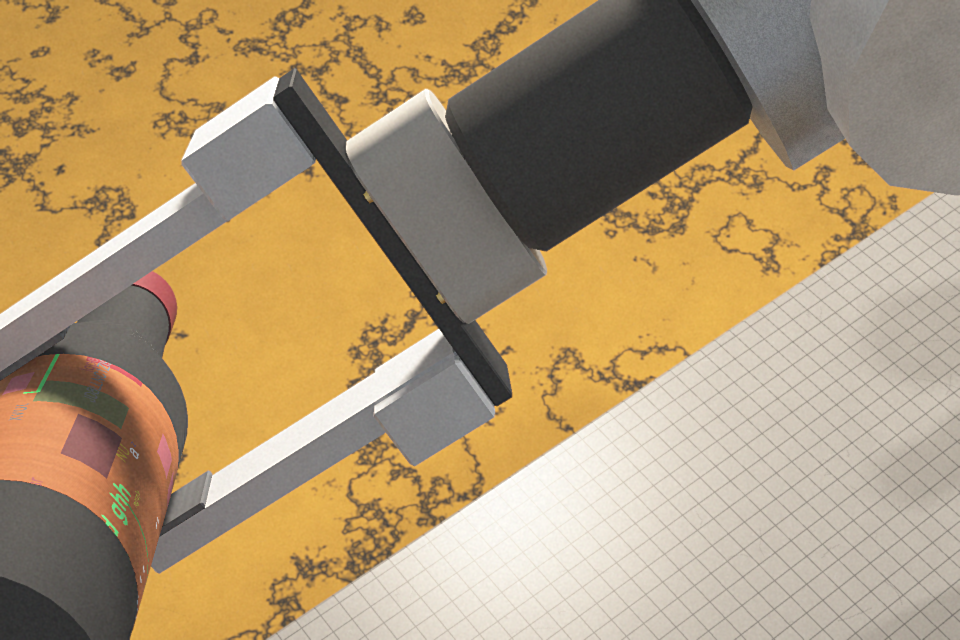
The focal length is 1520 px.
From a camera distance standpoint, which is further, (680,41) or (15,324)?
(15,324)

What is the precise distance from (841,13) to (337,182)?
5.24 inches

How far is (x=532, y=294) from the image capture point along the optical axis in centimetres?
178.1

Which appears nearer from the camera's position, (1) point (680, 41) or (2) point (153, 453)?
(1) point (680, 41)

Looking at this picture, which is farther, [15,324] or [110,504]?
[15,324]

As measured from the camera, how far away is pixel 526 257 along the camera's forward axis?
404 millimetres

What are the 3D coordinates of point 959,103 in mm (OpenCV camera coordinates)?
(114, -52, 363)

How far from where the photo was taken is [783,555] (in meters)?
0.824

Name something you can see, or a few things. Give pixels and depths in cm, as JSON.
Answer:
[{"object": "bottle", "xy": [89, 470], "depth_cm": 36.7}]

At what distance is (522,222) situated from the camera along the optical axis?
389 mm

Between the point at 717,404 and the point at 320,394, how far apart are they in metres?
0.873

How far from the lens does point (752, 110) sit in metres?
0.403

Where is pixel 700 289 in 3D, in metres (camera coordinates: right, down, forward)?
(0.258, -0.036, 1.783)

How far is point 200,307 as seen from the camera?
1.772 metres

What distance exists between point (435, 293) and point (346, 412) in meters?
0.045

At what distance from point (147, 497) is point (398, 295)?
4.585 ft

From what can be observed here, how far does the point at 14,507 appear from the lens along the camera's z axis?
33.9 cm

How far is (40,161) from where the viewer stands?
6.281 ft
